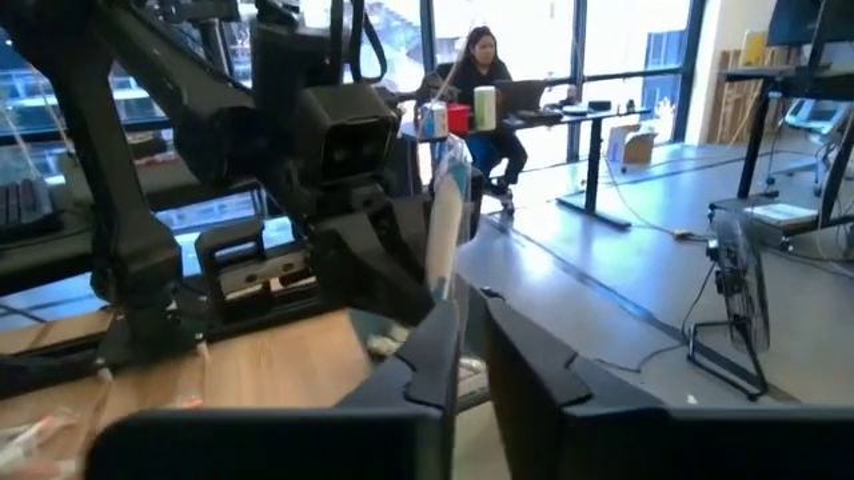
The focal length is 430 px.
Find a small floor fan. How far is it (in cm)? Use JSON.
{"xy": [734, 247], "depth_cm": 158.6}
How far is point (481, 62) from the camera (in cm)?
253.6
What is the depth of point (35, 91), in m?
2.71
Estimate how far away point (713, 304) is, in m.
2.05
